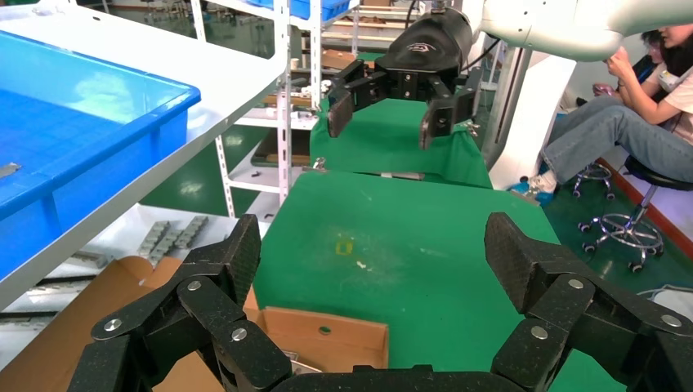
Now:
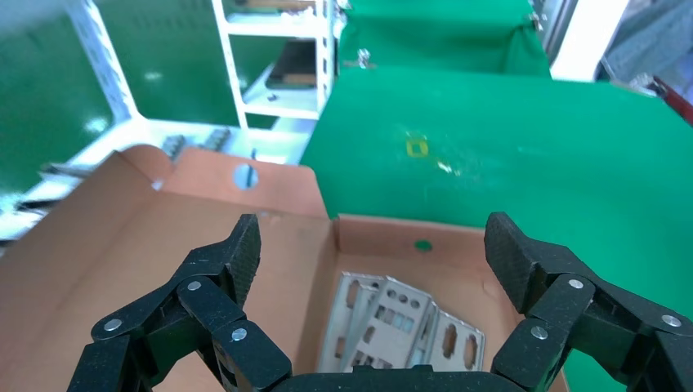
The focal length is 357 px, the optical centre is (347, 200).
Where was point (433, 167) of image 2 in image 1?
[352, 265]
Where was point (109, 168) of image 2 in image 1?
[108, 271]
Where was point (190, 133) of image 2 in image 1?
[175, 219]
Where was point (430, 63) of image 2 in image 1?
[386, 156]
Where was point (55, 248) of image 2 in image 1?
[67, 330]
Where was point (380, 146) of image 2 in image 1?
[316, 245]
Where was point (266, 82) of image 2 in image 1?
[252, 160]
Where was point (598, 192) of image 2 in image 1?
[470, 288]
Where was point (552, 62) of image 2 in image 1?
[501, 151]
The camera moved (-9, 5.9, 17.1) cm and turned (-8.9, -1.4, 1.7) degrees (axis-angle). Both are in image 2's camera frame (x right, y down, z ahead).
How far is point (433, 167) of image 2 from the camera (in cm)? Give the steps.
Match in image 1: (352, 265)
Lens distortion: small
With the camera's turn undone = (352, 265) rotated by (8.9, 1.4, -1.7) degrees = (362, 209)
Shift in x = 362 − 433 = -71 px
Pixels from centre = 362 − 347 = 15 px
Depth = (focal length × move right − pixels from centre × move ahead) ÷ shift = (357 × (-9) − 15 × 17.1) ÷ (-71) = (-3213 − 256.5) ÷ (-71) = -3469.5 ÷ (-71) = 48.9 cm
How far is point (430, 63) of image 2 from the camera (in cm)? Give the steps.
Match in image 1: (386, 156)
Lens distortion: small
With the camera's turn undone = (386, 156) rotated by (8.9, 1.4, -1.7) degrees = (394, 97)
Shift in x = 394 − 430 = -36 px
Pixels from centre = 394 − 347 = 47 px
Depth = (focal length × move right − pixels from centre × move ahead) ÷ shift = (357 × (-9) − 47 × 17.1) ÷ (-36) = (-3213 − 803.7) ÷ (-36) = -4016.7 ÷ (-36) = 111.6 cm
